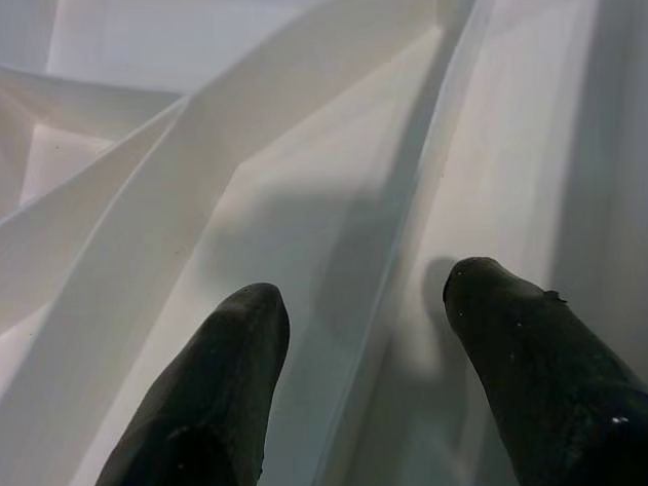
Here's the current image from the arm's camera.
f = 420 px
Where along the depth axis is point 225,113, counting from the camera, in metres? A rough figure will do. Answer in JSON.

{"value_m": 0.15}

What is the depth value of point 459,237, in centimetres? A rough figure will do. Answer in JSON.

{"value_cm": 12}

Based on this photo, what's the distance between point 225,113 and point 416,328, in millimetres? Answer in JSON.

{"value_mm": 102}

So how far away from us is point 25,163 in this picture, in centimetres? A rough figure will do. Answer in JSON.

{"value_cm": 18}

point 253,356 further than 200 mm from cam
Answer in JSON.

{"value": false}

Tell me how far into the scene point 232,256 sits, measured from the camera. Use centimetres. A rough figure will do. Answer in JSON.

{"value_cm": 15}

